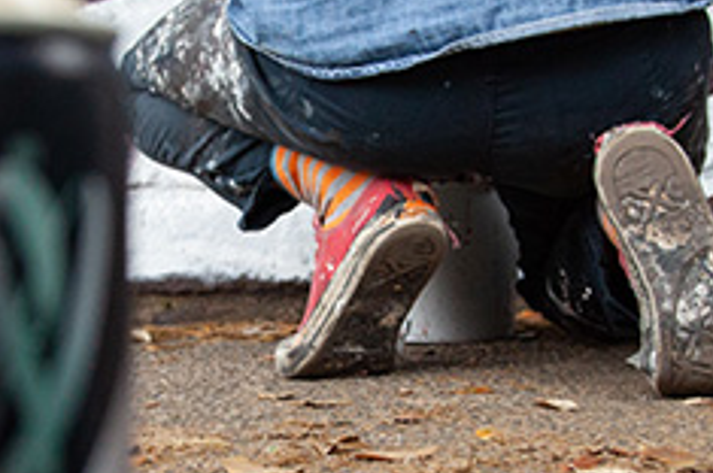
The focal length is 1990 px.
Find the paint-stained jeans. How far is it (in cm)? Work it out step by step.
Position in the image: (438, 131)
Edges: (135, 95), (699, 162)
Span in the image = √((699 - 135)² + (162 - 95)²) = 568 px
Real span ≈ 52.1 cm
Distance from the camera = focal length × real span / span in the image = 1990 × 52.1 / 568 = 182.5 cm
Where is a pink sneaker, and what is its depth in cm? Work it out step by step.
Position in the image: (365, 283)
Edges: (314, 374), (420, 189)
Span in the image = √((420 - 314)² + (374 - 189)²) = 213 px
Real span ≈ 19.9 cm
Distance from the camera = focal length × real span / span in the image = 1990 × 19.9 / 213 = 185.9 cm
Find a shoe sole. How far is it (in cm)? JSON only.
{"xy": [684, 274], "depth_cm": 172.8}
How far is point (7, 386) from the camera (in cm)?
68.2
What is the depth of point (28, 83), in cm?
68.3
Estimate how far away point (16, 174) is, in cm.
68.2
